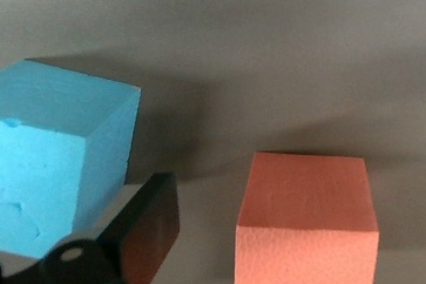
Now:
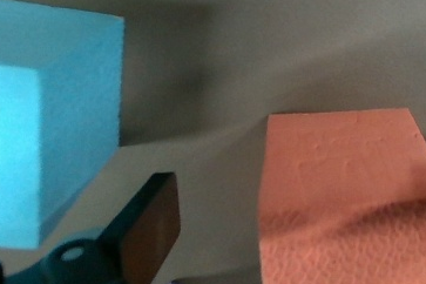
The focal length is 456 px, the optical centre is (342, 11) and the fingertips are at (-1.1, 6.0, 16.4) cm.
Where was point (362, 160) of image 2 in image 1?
[318, 197]
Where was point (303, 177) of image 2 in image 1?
[273, 206]
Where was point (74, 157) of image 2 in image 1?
[96, 195]
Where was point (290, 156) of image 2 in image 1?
[266, 188]
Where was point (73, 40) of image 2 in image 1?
[106, 110]
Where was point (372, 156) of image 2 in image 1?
[327, 195]
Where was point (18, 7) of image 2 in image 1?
[65, 76]
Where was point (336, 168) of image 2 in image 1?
[298, 201]
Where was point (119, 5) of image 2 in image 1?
[138, 77]
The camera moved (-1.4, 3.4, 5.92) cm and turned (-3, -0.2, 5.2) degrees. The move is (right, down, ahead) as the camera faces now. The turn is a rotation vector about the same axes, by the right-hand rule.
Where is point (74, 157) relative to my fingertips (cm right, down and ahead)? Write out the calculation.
Match in image 1: (96, 195)
Lens distortion: small
Without the rotation = (96, 195) rotated by (3, 0.2, -5.2) degrees = (119, 188)
Parallax in x = 119 − 74 = 45 px
Pixels from centre = 119 − 342 = -223 px
Depth = (focal length × move right − pixels from centre × move ahead) / parallax = (456 × (-1.4) − (-223) × 5.92) / 45 = (-638.4 − (-1320.16)) / 45 = 681.76 / 45 = 15.2 cm
Right of the camera = (x − centre x) × depth / focal length = (74 − 342) × 15.2 / 456 = -8.9 cm
Down from the camera = (y − centre y) × depth / focal length = (157 − 11) × 15.2 / 456 = 4.9 cm
Offset = (right, down, depth) − fingertips = (-8.9, 4.9, 15.2) − (-1.1, 6.0, 16.4) = (-7.8, -1.1, -1.2) cm
If I closed now, would that point be between the fingertips? no
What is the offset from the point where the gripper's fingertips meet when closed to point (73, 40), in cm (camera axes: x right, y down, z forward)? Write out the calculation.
Match in image 1: (106, 110)
Lens distortion: small
Without the rotation = (106, 110) rotated by (3, 0.2, -5.2) degrees = (119, 106)
Parallax in y = 106 − 40 = 66 px
Pixels from centre = 106 − 11 = 95 px
Depth = (focal length × move down − pixels from centre × move ahead) / parallax = (456 × 3.4 − 95 × 5.92) / 66 = (1550.4 − 562.4) / 66 = 988 / 66 = 15.0 cm
Right of the camera = (x − centre x) × depth / focal length = (73 − 342) × 15.0 / 456 = -8.8 cm
Down from the camera = (y − centre y) × depth / focal length = (40 − 11) × 15.0 / 456 = 1.0 cm
Offset = (right, down, depth) − fingertips = (-8.8, 1.0, 15.0) − (-1.1, 6.0, 16.4) = (-7.7, -5.0, -1.4) cm
If I closed now, would that point be between the fingertips? no
